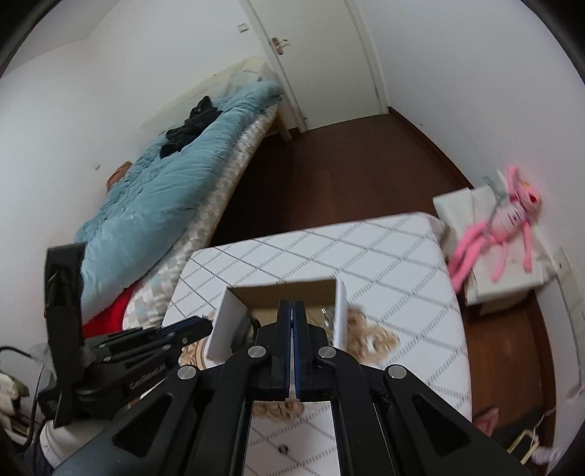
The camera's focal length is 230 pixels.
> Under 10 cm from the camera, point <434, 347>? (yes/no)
no
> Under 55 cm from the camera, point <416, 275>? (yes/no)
yes
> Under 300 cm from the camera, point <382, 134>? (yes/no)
yes
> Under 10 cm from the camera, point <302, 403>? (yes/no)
no
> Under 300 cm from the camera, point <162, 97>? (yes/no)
yes
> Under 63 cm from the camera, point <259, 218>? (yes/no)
no
